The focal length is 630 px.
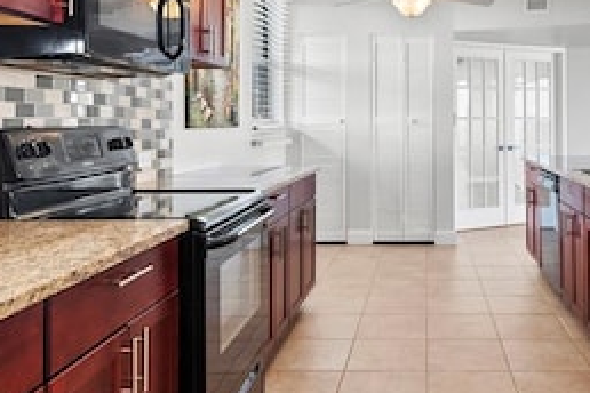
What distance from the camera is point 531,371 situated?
2.97m

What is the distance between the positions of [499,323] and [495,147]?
331cm

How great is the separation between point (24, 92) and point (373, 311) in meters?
2.49

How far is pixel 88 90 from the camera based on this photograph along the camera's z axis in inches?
106

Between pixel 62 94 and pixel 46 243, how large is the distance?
102 centimetres

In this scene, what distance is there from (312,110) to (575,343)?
11.8 feet

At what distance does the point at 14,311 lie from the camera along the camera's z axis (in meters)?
1.21

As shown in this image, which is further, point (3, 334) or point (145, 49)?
point (145, 49)

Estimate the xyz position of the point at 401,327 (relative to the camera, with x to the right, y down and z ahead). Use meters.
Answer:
(0.65, 0.75, 3.71)

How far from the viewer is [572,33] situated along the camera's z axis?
18.7ft

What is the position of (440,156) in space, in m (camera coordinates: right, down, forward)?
(1.44, -0.40, 5.99)

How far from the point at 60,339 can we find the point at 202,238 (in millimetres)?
643

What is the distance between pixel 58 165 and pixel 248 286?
2.59ft

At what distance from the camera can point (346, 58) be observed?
6.06 m

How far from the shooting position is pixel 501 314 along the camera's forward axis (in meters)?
3.86

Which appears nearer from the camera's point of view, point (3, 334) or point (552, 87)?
point (3, 334)

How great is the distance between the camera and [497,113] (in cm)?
652

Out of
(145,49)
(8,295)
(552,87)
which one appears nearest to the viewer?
(8,295)

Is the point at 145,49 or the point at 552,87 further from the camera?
the point at 552,87

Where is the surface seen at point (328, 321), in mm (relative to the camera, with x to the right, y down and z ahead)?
(238, 730, 3928)

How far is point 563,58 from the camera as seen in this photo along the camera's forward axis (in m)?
6.58

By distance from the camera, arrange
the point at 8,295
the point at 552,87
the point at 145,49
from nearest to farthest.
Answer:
1. the point at 8,295
2. the point at 145,49
3. the point at 552,87

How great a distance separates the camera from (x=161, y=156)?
3.34 metres
